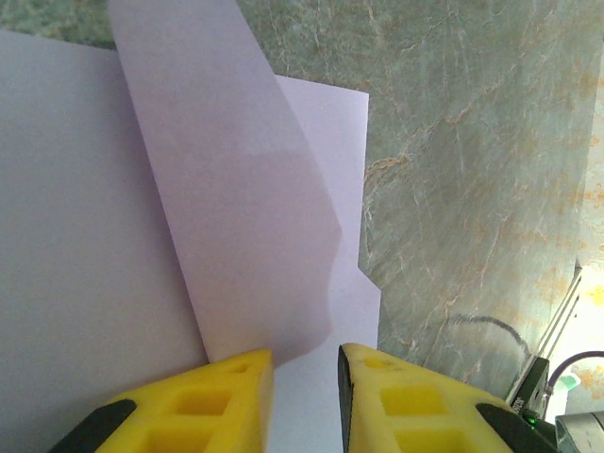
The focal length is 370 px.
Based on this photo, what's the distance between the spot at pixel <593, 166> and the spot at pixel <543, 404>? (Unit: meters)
0.310 m
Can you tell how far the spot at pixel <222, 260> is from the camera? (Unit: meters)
0.084 m
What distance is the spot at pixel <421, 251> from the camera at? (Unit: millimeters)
156 mm
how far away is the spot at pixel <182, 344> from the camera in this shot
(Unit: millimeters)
81 mm
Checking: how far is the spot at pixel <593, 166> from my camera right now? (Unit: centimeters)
48.0 cm
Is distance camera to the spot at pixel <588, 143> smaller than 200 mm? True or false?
false
